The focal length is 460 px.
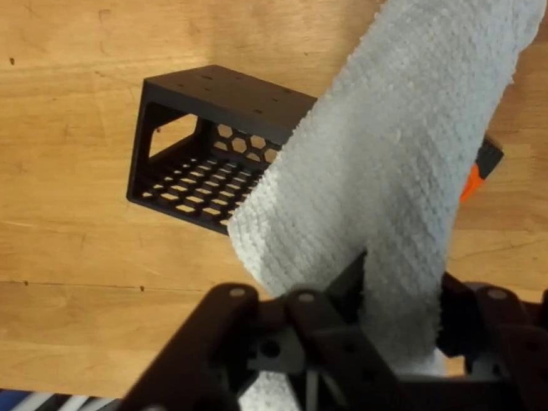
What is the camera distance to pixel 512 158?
36.8 centimetres

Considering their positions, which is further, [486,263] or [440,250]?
[486,263]

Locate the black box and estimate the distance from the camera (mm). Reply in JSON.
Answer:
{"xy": [222, 94], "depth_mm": 304}

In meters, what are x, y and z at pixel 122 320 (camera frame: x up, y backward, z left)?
(-0.125, -0.509, 0.164)

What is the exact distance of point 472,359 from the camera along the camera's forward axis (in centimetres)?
9.6

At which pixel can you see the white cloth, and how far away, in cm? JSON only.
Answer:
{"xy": [394, 145], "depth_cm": 14.5}

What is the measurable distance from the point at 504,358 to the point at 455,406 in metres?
0.014

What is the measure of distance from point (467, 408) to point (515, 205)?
0.342m

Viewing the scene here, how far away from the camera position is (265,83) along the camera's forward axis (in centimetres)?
37.7

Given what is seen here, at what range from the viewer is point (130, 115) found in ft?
1.394

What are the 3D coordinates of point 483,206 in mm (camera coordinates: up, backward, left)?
(-1, -386, -180)

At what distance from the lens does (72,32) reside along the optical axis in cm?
41.0

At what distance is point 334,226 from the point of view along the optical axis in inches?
6.09

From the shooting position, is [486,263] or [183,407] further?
[486,263]

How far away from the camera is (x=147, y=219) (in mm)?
458

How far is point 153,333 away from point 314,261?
0.397m

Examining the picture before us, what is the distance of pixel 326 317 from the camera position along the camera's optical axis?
11.4cm

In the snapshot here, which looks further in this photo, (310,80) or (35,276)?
(35,276)

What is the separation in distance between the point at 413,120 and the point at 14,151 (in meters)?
0.435
